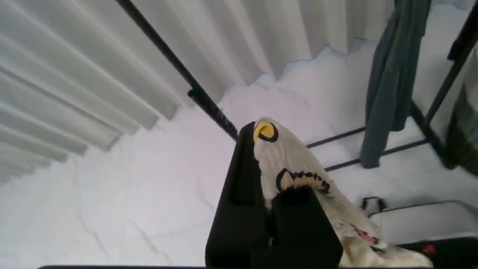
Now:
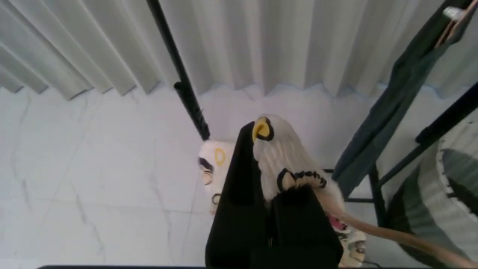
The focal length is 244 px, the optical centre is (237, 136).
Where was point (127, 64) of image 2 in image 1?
[143, 99]
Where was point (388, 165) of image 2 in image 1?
[428, 99]
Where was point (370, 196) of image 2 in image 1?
[422, 137]
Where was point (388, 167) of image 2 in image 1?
[429, 100]
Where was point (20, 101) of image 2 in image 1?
[69, 167]
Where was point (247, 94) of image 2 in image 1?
[260, 85]
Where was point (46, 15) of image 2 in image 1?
[64, 83]
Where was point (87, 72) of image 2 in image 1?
[112, 120]
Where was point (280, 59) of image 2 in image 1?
[279, 39]
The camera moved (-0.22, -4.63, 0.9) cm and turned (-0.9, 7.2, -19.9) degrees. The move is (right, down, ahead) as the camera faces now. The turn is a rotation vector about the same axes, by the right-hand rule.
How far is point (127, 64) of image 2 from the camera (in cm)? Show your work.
In image 1: (143, 99)
Lens distortion: small
Corrected for the turn = (143, 99) rotated by (0.9, -7.2, 19.9) degrees = (127, 56)
Disparity in y = 56 - 64 = -8 px, too small to triangulate
Depth by eye: about 140.9 cm
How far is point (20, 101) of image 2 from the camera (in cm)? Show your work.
In image 1: (69, 167)
Lens distortion: small
Corrected for the turn = (69, 167) rotated by (0.9, -7.2, 19.9) degrees = (20, 95)
Disparity in y = 95 - 101 = -6 px, too small to triangulate
Depth by eye: about 173.3 cm
